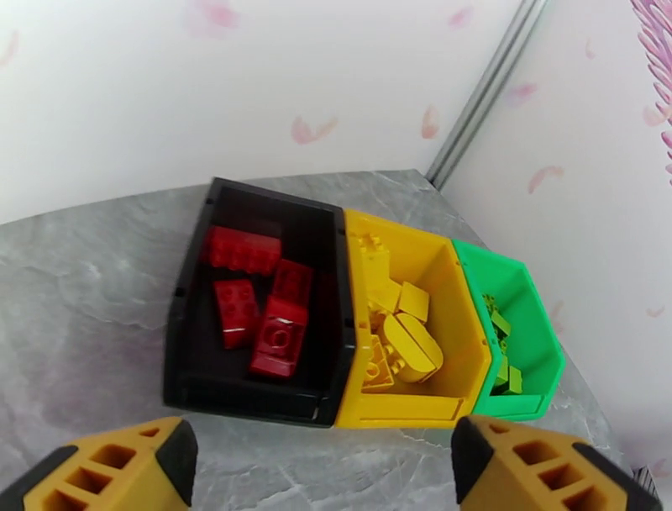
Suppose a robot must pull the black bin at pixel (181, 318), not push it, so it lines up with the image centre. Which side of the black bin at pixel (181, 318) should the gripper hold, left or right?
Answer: right
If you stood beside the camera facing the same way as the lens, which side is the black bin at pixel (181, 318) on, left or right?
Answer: left
